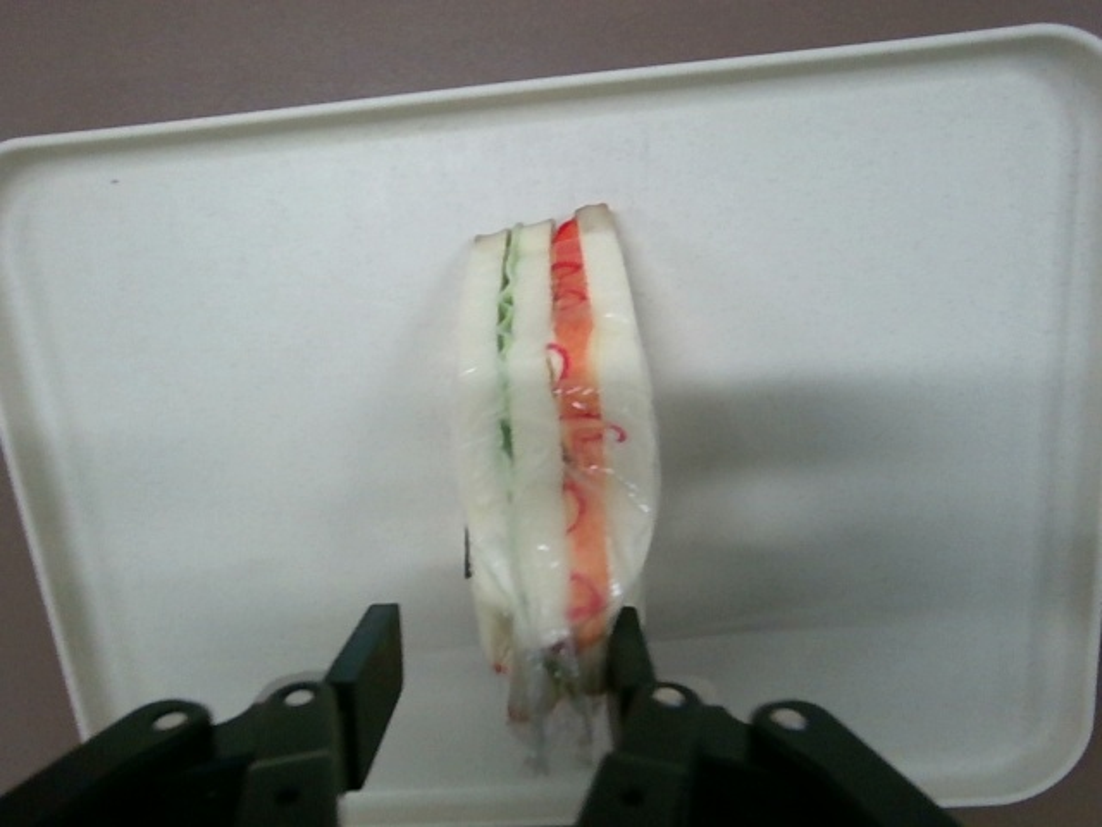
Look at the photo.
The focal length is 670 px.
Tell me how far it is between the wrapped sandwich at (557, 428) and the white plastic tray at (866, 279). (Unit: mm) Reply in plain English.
The distance is about 133 millimetres.
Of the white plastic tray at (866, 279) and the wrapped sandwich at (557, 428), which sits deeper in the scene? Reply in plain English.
The farther one is the white plastic tray.
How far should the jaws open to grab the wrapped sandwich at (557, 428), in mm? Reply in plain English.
Just about 46 millimetres.
